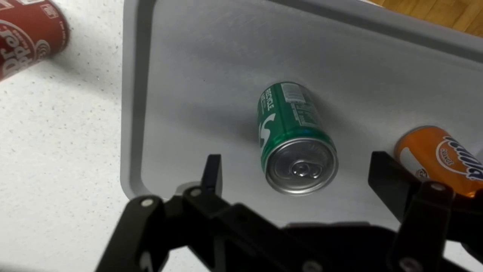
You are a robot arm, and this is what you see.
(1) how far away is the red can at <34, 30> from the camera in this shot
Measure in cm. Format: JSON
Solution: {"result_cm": 21}
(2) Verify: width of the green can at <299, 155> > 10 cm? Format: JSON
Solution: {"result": false}
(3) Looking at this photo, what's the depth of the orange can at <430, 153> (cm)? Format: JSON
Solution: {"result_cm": 27}
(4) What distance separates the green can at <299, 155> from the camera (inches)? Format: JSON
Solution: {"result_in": 8}
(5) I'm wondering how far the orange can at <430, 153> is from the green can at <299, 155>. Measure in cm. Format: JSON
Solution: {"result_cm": 16}
